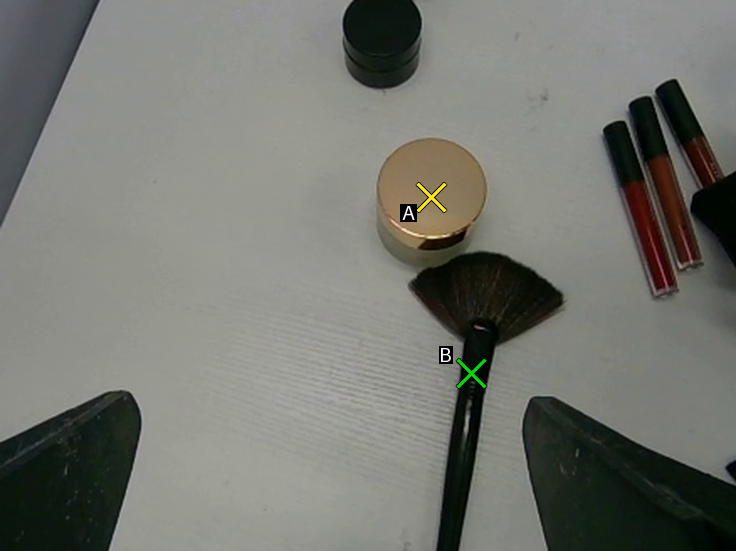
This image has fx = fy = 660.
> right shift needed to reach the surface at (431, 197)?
Yes
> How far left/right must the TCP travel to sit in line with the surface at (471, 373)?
Right 6.5cm
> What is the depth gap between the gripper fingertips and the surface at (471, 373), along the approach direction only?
11.9cm
